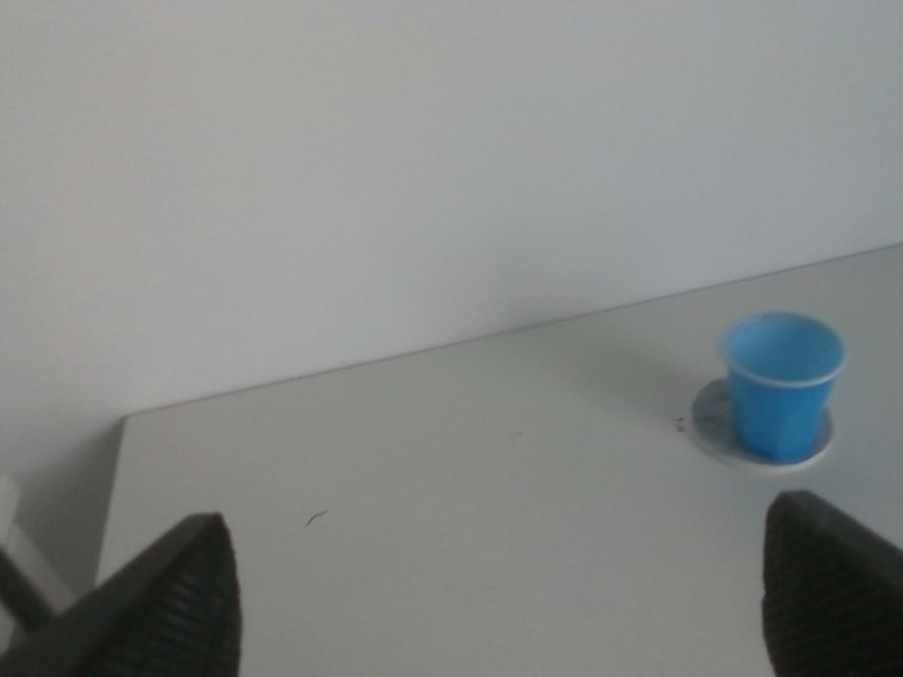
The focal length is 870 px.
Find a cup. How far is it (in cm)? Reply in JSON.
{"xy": [783, 352], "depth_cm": 54.2}
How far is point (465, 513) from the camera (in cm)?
56.3
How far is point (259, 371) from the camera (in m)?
0.683
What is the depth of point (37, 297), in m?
0.608
